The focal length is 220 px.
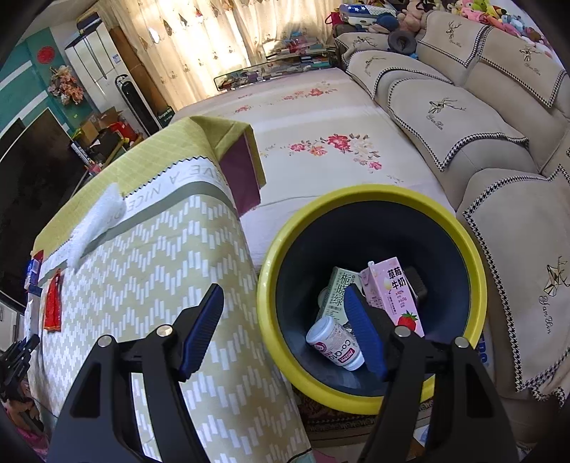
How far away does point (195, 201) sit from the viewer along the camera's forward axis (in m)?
0.214

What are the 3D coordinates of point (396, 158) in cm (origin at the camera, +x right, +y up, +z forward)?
(52.0, 34.4, 87.0)

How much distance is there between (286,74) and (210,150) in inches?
81.99

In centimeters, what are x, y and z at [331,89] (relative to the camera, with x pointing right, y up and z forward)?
(36.5, 109.4, 138.4)

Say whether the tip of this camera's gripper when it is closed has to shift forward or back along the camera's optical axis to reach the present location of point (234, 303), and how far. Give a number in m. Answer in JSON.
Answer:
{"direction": "forward", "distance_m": 0.041}

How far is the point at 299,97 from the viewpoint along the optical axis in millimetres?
1392

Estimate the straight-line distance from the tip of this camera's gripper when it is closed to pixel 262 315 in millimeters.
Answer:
67

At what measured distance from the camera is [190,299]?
159 mm

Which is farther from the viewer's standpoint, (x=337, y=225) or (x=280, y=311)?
(x=337, y=225)

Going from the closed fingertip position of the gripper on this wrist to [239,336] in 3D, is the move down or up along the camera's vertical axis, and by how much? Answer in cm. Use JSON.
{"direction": "down", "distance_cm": 4.3}

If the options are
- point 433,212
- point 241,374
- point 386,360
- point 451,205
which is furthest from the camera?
point 451,205

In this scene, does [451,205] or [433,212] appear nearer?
[433,212]

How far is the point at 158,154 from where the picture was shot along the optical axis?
278mm

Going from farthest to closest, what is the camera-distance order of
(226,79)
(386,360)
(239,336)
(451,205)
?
(226,79)
(451,205)
(239,336)
(386,360)

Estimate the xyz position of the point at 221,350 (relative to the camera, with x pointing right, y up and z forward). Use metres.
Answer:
(-0.044, -0.084, 0.135)

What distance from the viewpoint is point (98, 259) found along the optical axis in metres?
0.213

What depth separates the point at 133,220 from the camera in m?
0.229

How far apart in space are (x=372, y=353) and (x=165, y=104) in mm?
2984

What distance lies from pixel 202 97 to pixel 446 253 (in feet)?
9.314

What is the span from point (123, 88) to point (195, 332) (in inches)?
97.71

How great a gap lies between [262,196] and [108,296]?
77.8 centimetres

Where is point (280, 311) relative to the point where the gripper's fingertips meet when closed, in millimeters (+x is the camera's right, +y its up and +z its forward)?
(-3, -41, 77)

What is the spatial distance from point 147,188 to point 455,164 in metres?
0.865

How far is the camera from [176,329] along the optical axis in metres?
0.075

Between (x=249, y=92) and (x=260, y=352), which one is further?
(x=249, y=92)

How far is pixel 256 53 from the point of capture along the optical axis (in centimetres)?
188.1

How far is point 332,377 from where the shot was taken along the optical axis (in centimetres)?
20.4
